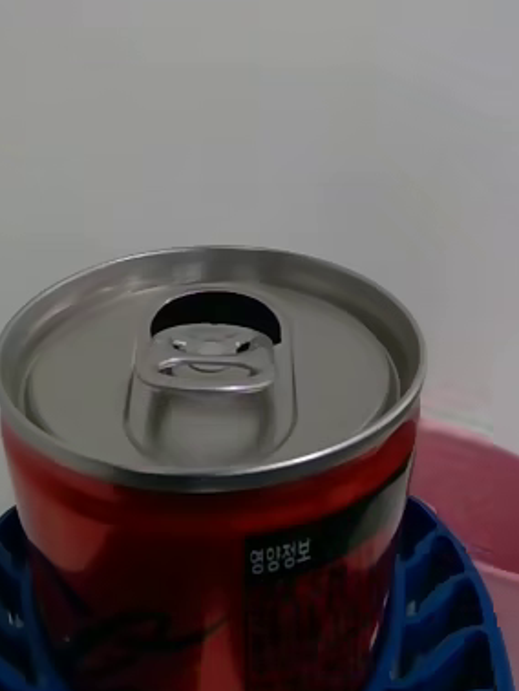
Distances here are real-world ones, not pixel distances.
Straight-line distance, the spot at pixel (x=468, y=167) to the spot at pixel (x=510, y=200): 5.6 centimetres.
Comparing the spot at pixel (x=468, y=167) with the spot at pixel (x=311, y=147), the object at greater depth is the spot at pixel (x=468, y=167).
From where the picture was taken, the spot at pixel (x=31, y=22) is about 27.7 centimetres away.
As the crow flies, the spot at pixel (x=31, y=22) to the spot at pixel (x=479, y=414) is 43.9 centimetres.
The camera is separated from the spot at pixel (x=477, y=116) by 44.9 centimetres.
